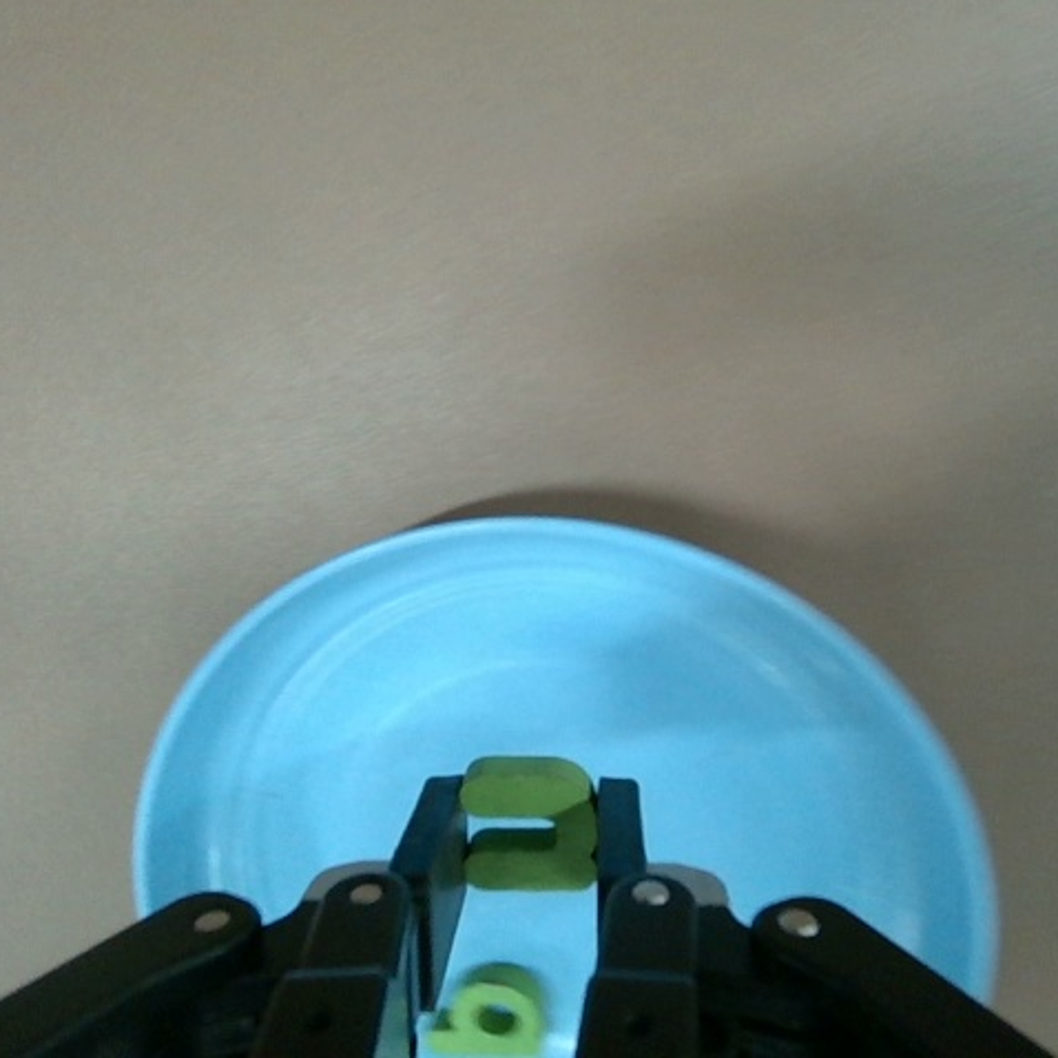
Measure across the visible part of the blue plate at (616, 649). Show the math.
Physical span ≈ 17.2 cm
Opposite edges: (181, 697), (960, 777)
Span in pixels = √((960 − 181)² + (777 − 697)²) = 783 px
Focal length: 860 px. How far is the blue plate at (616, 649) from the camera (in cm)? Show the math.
Distance from the camera = focal length × physical span ÷ span in pixels = 860 × 17.2 ÷ 783 = 18.9 cm
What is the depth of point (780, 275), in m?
0.188
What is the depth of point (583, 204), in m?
0.189
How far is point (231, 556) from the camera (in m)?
0.216
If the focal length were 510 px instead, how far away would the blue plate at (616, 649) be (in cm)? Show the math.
Distance from the camera = focal length × physical span ÷ span in pixels = 510 × 17.2 ÷ 783 = 11.2 cm
